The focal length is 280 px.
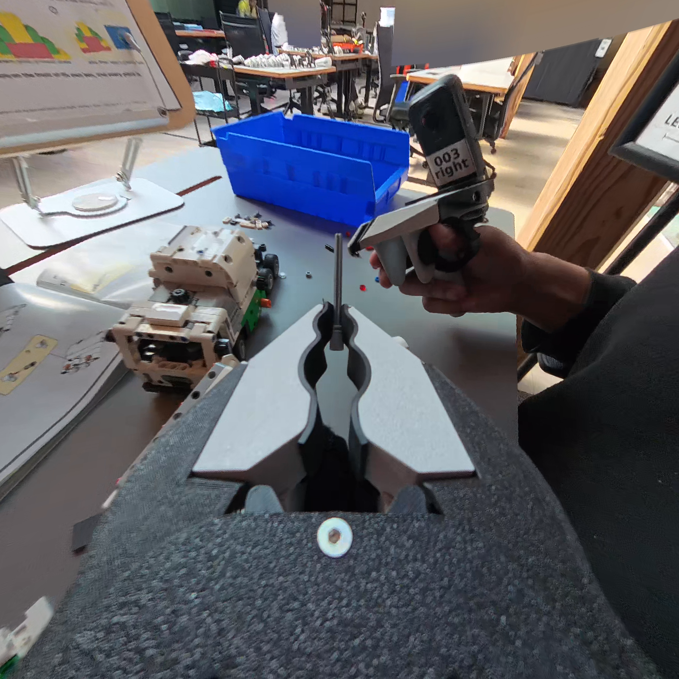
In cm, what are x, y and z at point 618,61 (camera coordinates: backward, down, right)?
(-56.7, -55.2, 55.5)

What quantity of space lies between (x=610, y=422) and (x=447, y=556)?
0.703 ft

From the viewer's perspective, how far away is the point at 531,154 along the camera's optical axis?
373.5 cm

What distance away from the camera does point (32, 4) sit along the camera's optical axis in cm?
31.3

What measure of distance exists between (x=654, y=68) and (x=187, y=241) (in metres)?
0.795

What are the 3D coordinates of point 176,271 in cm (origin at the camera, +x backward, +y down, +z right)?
(-22.9, -5.5, -13.1)

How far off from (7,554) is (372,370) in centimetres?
25.3

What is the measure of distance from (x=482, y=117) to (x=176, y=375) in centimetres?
338.8

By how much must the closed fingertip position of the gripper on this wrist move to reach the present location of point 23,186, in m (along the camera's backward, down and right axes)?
(-0.235, -0.193, -0.429)

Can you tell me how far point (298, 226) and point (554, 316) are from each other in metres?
0.377

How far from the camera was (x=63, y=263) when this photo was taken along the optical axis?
0.344 metres

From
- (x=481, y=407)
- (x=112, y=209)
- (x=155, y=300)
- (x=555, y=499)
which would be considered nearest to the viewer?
(x=555, y=499)

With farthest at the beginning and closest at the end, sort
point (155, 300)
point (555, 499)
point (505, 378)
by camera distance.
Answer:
point (505, 378), point (155, 300), point (555, 499)

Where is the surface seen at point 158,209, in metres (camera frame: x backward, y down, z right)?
(-0.475, -0.217, -0.302)

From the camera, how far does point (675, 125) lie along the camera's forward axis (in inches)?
16.77

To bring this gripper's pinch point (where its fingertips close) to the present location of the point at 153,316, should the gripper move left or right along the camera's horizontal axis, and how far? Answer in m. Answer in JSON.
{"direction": "left", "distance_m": 0.132}

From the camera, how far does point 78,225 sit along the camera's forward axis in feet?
1.395

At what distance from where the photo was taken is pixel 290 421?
0.249ft

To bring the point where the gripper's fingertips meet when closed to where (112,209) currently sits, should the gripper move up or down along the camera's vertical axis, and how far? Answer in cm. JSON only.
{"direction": "up", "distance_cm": 19.4}

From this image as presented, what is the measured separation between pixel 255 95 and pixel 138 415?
355.3 cm

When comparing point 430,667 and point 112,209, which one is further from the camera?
point 112,209

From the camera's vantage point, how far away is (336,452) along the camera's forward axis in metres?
0.222

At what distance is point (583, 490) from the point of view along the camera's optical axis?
183 millimetres

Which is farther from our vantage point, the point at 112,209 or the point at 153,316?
the point at 112,209

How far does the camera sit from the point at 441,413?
7.9cm

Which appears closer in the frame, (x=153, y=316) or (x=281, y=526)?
(x=281, y=526)

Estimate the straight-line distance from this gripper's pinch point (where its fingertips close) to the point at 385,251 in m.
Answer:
0.101
